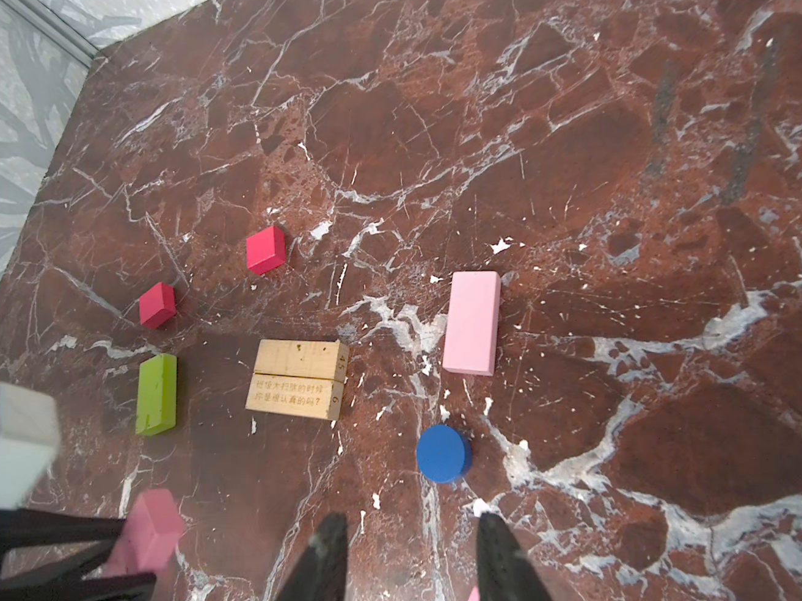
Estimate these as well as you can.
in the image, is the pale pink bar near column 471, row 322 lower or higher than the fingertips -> higher
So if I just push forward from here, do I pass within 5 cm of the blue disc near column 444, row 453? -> nope
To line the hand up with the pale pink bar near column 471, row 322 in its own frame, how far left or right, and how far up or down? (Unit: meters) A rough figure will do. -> right 0.04 m and down 0.04 m
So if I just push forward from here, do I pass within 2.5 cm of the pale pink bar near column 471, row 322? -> nope
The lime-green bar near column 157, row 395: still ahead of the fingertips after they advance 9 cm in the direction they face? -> yep
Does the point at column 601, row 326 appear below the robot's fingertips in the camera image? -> nope
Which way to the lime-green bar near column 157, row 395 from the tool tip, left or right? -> left
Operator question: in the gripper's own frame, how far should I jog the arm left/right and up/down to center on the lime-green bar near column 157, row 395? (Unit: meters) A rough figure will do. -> left 0.21 m and down 0.14 m
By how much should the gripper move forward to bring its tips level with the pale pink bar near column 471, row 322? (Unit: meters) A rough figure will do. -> 0.16 m
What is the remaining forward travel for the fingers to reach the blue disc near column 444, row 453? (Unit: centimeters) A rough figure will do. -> 11 cm
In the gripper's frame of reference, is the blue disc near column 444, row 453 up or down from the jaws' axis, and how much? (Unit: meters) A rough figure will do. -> down 0.10 m
